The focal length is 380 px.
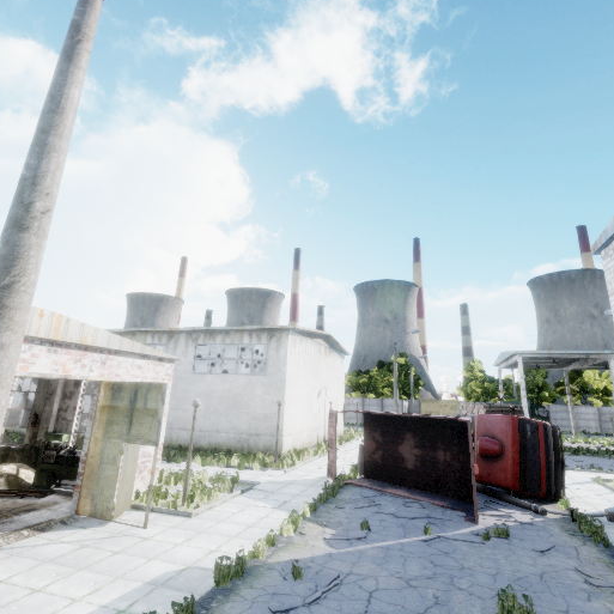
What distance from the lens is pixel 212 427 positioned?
25.9 meters

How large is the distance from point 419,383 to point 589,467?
120 ft

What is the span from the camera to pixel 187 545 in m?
10.3

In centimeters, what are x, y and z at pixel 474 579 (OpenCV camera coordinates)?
(370, 596, 880)

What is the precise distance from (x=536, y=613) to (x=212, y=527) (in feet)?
26.9

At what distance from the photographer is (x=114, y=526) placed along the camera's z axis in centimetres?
1155

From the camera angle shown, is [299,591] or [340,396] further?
[340,396]

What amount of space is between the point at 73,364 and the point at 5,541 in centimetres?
446

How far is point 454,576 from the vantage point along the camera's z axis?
8952 millimetres

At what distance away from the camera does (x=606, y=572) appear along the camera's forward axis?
9347mm

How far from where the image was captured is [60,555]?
9.46 metres

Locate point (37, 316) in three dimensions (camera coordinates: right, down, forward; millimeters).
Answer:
(-7298, 228, 10639)

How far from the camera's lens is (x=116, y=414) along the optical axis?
12.4m

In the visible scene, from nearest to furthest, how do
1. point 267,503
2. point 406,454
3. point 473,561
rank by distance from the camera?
1. point 473,561
2. point 267,503
3. point 406,454

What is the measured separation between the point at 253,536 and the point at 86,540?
13.8ft

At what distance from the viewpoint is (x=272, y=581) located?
335 inches

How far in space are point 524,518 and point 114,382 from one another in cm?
1434

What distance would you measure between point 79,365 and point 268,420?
47.3 ft

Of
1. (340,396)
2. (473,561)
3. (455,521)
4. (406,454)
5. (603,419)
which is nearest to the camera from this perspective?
(473,561)

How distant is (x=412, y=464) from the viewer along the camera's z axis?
1697 centimetres

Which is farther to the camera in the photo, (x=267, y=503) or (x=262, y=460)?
(x=262, y=460)

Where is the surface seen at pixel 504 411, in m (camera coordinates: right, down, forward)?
(18.54, 9.65, 36.23)

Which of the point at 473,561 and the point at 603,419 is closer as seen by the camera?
the point at 473,561
